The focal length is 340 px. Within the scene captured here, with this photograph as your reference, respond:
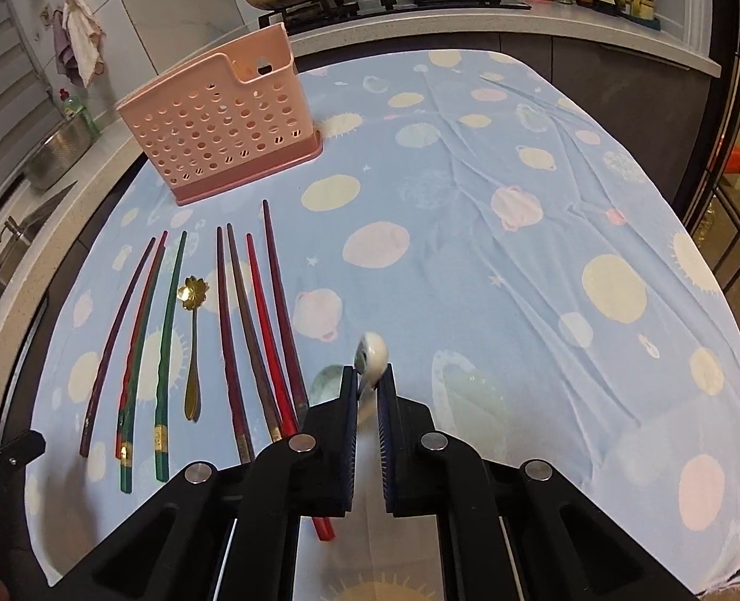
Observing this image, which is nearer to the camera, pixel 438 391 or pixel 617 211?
pixel 438 391

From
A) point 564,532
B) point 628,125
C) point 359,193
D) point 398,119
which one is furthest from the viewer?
point 628,125

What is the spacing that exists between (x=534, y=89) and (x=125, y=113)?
488 millimetres

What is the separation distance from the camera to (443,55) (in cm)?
41.9

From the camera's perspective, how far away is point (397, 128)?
326 mm

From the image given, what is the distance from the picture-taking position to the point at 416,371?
0.591 ft

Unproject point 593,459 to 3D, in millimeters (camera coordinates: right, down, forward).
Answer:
(114, 82, 129)

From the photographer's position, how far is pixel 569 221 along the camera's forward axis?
21.5cm

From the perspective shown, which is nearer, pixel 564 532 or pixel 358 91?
pixel 564 532

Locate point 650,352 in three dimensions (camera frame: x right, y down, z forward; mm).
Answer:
(171, 33, 150)

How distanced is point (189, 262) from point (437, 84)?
375 mm

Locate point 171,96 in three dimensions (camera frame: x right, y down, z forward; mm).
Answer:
(-184, -188, 228)

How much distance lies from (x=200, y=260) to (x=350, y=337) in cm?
16.6

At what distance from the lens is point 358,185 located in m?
0.280

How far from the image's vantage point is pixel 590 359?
0.522 ft

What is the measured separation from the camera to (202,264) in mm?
268

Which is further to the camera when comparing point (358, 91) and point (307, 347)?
point (358, 91)

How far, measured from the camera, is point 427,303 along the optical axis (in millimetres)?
202

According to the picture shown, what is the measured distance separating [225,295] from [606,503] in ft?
0.923

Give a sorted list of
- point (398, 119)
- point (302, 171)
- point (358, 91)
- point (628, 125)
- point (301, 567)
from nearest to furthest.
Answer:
point (301, 567), point (302, 171), point (398, 119), point (358, 91), point (628, 125)

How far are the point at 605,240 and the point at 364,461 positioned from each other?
219 mm

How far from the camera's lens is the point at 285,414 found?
0.180 metres
